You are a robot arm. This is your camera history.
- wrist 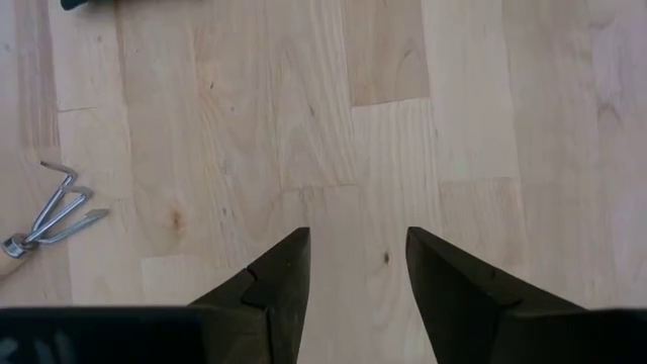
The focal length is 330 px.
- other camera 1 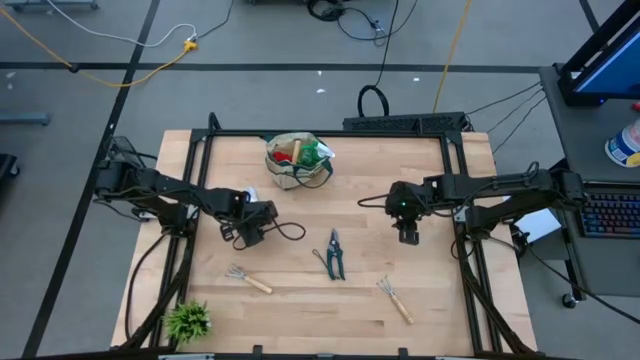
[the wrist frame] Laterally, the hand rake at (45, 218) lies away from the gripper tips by 0.19m to the left.
